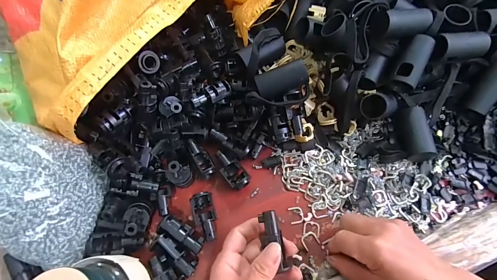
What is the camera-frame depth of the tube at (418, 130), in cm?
31.7
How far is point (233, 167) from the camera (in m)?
0.308
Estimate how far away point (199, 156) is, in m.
0.310
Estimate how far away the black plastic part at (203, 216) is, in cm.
29.8
